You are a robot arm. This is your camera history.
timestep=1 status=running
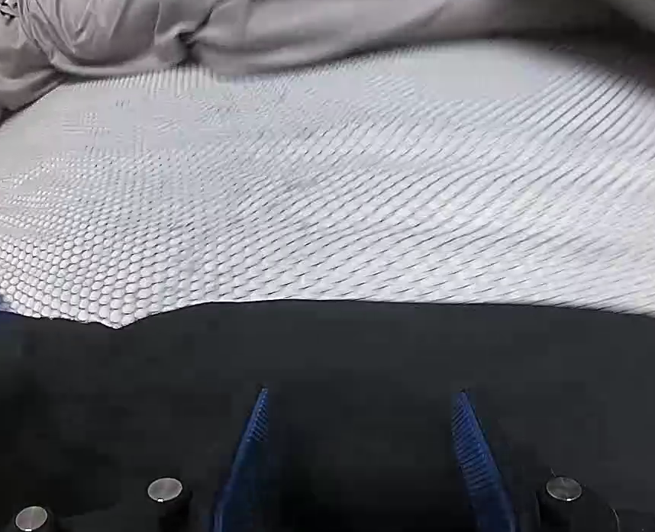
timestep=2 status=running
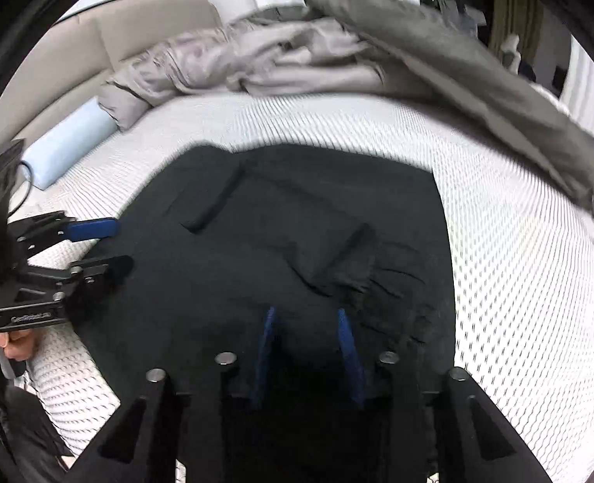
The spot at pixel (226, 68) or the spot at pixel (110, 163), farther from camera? the spot at pixel (226, 68)
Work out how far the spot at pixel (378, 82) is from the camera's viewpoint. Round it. 42cm
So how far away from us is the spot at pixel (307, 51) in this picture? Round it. 42cm
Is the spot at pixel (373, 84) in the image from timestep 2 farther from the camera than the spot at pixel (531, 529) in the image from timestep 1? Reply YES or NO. YES
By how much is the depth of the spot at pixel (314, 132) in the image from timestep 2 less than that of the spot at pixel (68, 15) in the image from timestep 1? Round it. 16cm
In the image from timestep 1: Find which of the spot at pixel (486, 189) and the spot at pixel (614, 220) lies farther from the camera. the spot at pixel (486, 189)
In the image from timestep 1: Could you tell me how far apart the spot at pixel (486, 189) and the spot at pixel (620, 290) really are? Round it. 11cm
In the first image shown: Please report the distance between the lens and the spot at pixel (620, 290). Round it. 20cm
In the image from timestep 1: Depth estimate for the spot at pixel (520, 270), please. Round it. 22cm
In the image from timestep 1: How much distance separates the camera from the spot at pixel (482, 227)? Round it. 25cm
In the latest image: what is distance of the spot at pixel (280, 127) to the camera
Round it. 37cm
